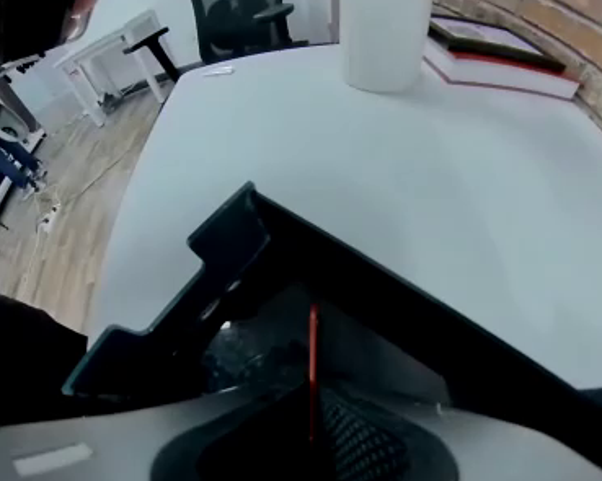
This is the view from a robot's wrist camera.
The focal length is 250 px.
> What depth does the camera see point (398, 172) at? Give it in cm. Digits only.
17.6
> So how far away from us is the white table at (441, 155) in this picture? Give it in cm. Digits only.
18.1
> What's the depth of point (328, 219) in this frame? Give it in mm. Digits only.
162
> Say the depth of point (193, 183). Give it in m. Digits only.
0.198
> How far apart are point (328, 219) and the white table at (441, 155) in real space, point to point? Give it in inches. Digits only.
4.5
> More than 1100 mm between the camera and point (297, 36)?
Yes.
